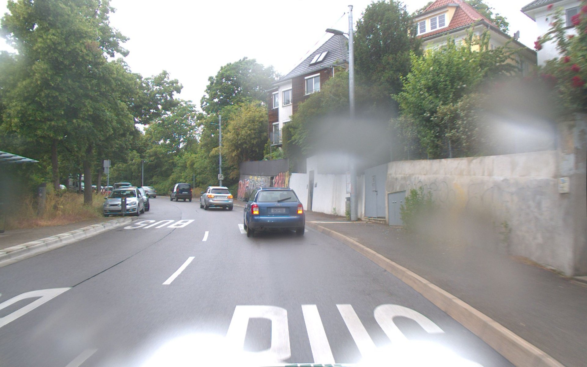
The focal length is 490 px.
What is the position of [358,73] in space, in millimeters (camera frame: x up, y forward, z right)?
(4549, 22043, 2694)

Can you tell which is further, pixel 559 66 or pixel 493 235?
pixel 493 235

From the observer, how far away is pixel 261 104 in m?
52.3

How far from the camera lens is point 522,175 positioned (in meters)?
9.10

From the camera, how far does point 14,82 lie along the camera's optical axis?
2085 centimetres

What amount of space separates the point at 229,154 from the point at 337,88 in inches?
1018

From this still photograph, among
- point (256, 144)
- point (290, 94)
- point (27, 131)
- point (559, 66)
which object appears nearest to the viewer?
point (559, 66)

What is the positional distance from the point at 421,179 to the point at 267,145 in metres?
33.8

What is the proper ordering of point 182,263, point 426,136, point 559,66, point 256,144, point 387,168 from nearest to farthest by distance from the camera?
point 559,66 → point 182,263 → point 426,136 → point 387,168 → point 256,144

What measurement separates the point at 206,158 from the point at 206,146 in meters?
5.51

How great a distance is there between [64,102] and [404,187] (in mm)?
14202

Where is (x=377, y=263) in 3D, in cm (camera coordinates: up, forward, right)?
(-154, 960, 154)

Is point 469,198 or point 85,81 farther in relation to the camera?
point 85,81

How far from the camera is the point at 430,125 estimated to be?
13559 mm

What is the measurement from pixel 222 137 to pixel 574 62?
164ft

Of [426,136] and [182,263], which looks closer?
[182,263]

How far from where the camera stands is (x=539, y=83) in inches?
294

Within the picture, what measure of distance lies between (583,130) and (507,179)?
2.21m

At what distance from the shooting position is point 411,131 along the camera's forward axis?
14961 mm

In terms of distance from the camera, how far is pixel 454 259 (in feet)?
29.9

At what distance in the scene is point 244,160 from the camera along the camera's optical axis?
48.6 metres

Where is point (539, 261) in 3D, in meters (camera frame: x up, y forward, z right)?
(-1.30, 8.36, 4.08)

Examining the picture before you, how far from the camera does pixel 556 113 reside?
8223mm
